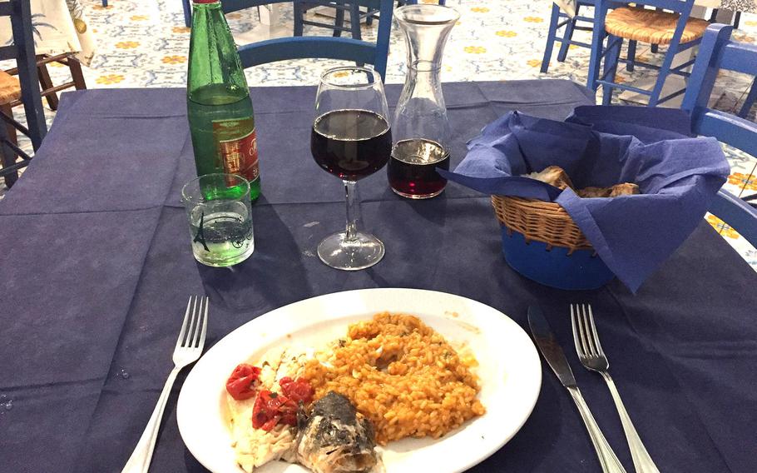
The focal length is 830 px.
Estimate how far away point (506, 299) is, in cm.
81.6
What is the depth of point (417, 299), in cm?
78.1
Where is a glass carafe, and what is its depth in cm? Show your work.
Location: (422, 104)
Edges: (415, 197), (427, 4)
Span in pixels = √((427 - 415)² + (197 - 4)²) = 193 px
Real span ≈ 21.7 cm
Depth = focal length × real span / span in pixels = 830 × 21.7 / 193 = 93.3 cm
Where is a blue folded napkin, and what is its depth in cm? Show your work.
Location: (606, 163)
Edges: (469, 146), (711, 198)
Span in pixels = √((711 - 469)² + (198 - 146)²) = 248 px
Real span ≈ 25.0 cm
Depth = focal length × real span / span in pixels = 830 × 25.0 / 248 = 83.7 cm
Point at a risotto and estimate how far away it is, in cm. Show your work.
Location: (400, 377)
Edges: (322, 354), (485, 409)
Span in pixels = √((485 - 322)² + (409 - 354)²) = 172 px
Real span ≈ 14.6 cm
Depth = focal length × real span / span in pixels = 830 × 14.6 / 172 = 70.5 cm
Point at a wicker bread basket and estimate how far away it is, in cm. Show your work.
Location: (540, 222)
Edges: (492, 201), (591, 244)
Span in pixels = √((591 - 492)² + (244 - 201)²) = 108 px
Real span ≈ 10.2 cm
Depth = focal length × real span / span in pixels = 830 × 10.2 / 108 = 78.4 cm
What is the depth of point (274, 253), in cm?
87.1
